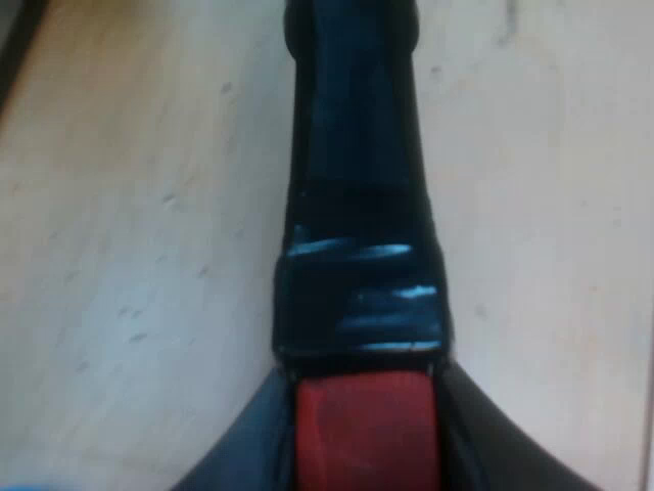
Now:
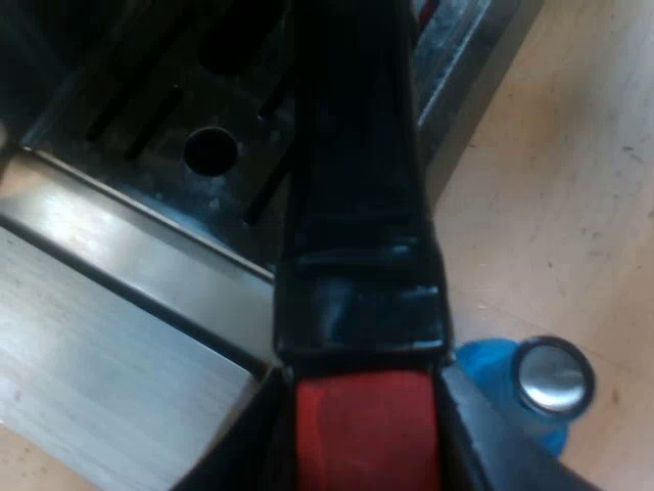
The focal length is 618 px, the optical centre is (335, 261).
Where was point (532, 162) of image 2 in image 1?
[54, 249]
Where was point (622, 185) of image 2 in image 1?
[165, 253]
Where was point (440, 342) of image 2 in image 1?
on the gripper
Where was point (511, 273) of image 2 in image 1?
[33, 402]
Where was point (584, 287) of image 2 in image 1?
[124, 396]
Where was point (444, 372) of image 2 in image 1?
on the gripper
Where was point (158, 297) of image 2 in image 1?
out of view
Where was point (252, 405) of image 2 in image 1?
on the gripper
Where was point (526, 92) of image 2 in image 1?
[42, 161]
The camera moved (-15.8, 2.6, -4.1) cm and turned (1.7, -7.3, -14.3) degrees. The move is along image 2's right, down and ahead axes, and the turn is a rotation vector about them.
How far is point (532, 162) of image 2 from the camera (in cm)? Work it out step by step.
In image 1: (54, 249)
Lens distortion: small
Corrected for the turn = (54, 249) rotated by (-1.7, 7.3, 14.3) degrees = (153, 211)
Parallax in x = 153 - 532 = -379 px
Pixels from centre = 153 - 335 = -182 px
Depth = (focal length * move right - pixels from centre * move ahead) / parallax = (618 * (-15.8) - (-182) * (-4.1)) / (-379) = (-9764.4 - 746.2) / (-379) = -10510.6 / (-379) = 27.7 cm
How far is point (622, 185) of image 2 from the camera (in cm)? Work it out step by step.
In image 1: (165, 253)
Lens distortion: small
Corrected for the turn = (165, 253) rotated by (-1.7, 7.3, 14.3) degrees = (251, 240)
Parallax in x = 251 - 622 = -371 px
Pixels from centre = 251 - 335 = -84 px
Depth = (focal length * move right - pixels from centre * move ahead) / parallax = (618 * (-15.8) - (-84) * (-4.1)) / (-371) = (-9764.4 - 344.4) / (-371) = -10108.8 / (-371) = 27.2 cm
